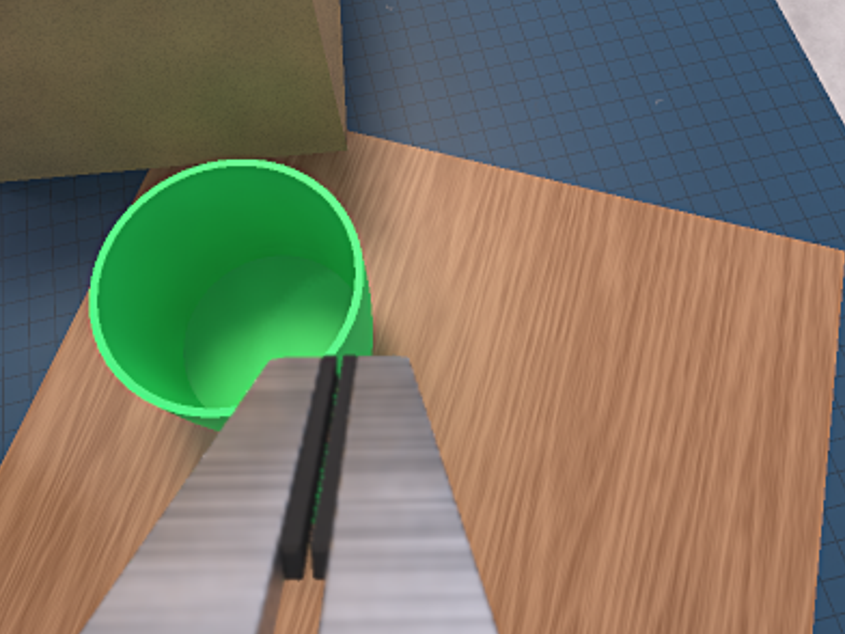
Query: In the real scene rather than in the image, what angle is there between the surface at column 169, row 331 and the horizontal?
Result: 85°
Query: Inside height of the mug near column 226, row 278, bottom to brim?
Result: 59 millimeters
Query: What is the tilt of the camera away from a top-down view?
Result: 18°
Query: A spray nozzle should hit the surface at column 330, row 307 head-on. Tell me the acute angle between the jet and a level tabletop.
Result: 90°
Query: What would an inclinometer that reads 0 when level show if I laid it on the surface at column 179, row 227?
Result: 88°
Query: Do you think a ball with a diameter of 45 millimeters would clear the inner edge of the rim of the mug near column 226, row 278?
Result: Yes
